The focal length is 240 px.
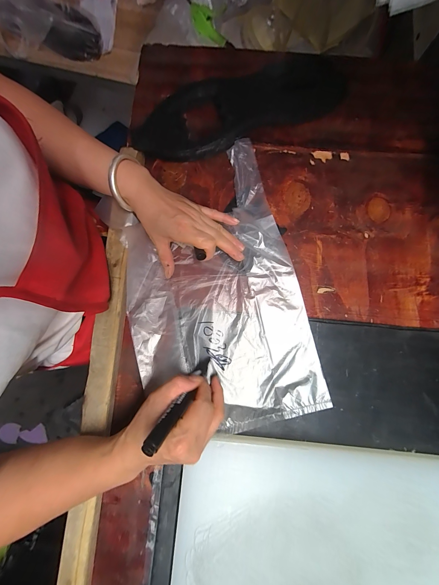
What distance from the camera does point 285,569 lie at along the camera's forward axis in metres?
0.270

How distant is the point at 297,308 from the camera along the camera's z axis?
0.331 metres

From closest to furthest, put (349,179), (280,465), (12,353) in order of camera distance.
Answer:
1. (12,353)
2. (280,465)
3. (349,179)

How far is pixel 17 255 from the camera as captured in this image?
0.200m

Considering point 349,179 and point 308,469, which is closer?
point 308,469

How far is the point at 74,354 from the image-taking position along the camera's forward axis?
36.7cm

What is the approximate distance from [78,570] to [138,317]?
0.294m

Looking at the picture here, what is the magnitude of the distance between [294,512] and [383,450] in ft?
0.446

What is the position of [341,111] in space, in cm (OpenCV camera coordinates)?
(19.8, -29.3, 38.6)

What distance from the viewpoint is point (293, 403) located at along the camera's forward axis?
31.1cm

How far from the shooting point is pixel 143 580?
286 millimetres

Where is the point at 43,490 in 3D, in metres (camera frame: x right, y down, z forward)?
(-0.176, 0.199, 0.239)

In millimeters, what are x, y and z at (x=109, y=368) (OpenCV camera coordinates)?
(-142, 99, 309)

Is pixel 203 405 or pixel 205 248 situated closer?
pixel 203 405

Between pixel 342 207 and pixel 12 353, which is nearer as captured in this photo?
pixel 12 353

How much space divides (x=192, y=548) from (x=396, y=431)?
287 mm

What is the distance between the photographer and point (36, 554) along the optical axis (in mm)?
774

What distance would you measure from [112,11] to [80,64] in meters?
0.173

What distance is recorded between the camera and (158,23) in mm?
619

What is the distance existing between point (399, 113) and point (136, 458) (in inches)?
23.57

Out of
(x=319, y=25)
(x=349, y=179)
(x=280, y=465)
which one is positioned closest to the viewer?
(x=280, y=465)

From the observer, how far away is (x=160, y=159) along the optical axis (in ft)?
1.224

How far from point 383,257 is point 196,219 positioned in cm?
27.6
